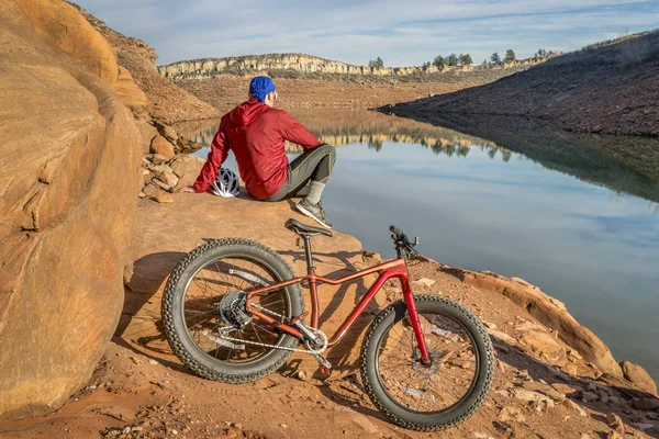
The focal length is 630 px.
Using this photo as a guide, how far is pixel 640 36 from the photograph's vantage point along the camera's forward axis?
5472 centimetres

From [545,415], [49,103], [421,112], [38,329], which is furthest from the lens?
[421,112]

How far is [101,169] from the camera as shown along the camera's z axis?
452cm

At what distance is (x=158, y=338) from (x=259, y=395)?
1.05m

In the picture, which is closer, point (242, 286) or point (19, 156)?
point (19, 156)

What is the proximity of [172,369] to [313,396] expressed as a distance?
1.07 m

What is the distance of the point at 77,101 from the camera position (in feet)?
15.2

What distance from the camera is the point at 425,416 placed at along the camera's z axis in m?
4.50

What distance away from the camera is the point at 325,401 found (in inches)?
188

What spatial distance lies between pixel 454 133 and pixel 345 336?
34.1 metres

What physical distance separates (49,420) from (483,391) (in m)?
2.86

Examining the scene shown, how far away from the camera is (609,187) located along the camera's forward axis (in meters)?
20.0

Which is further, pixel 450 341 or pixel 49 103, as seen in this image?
pixel 450 341

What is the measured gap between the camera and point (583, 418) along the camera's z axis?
545 cm

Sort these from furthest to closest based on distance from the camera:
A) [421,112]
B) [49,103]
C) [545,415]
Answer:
[421,112] → [545,415] → [49,103]

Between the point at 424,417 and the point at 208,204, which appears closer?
the point at 424,417

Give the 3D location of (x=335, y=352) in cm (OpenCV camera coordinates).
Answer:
(5, 114, 538)

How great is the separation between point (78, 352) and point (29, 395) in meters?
0.40

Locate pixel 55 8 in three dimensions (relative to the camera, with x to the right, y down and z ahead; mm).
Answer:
(-2956, -2281, 6766)

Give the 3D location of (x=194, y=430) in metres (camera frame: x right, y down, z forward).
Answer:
(-0.78, 1.22, 3.62)

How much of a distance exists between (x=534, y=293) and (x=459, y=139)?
88.2ft

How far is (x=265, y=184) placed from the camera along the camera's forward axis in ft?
19.8

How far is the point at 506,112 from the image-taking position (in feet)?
176
